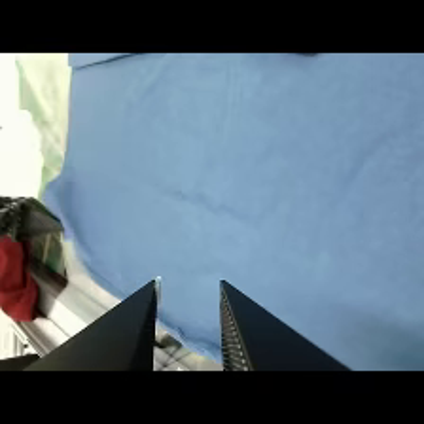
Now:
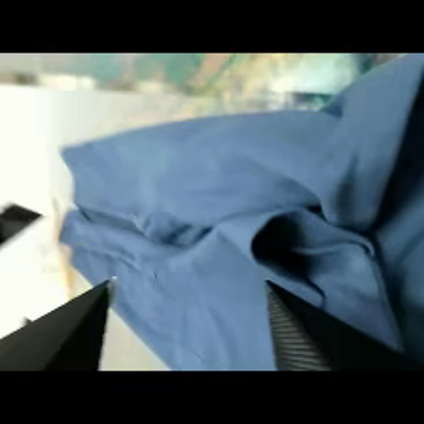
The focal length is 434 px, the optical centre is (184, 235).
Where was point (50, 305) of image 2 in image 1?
[12, 179]
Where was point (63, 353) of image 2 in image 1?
on the gripper
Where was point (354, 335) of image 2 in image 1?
on the gripper
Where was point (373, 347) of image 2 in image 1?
on the gripper
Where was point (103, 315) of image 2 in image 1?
on the gripper
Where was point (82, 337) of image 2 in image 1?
on the gripper
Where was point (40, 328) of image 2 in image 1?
on the gripper
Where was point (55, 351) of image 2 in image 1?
on the gripper
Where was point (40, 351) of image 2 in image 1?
on the gripper
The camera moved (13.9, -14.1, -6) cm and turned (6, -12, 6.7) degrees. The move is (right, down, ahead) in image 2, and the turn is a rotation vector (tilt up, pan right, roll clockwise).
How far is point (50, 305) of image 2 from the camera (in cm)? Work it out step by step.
Same point in image 1: (12, 179)
Lens distortion: small
Corrected for the turn = (12, 179) rotated by (-6, 12, -6.7) degrees = (109, 241)
Disparity in y = 241 − 305 = -64 px
Pixels from centre = 241 − 235 = 6 px
Depth = (focal length × move down − pixels from centre × move ahead) ÷ disparity = (434 × (-14.1) − 6 × (-6)) ÷ (-64) = (-6119.4 − (-36)) ÷ (-64) = -6083.4 ÷ (-64) = 95.1 cm
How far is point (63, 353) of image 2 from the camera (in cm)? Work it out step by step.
Same point in image 1: it moves with the camera, so can't triangulate
Depth ≈ 14.3 cm
